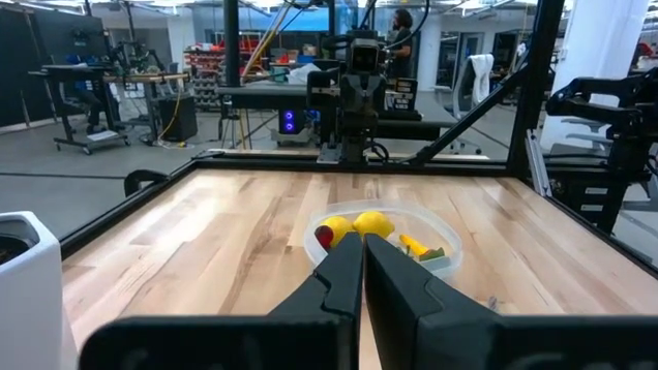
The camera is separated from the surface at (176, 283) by 15in.
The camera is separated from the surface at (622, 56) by 121in.
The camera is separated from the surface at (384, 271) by 3in.
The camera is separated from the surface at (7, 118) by 144in.
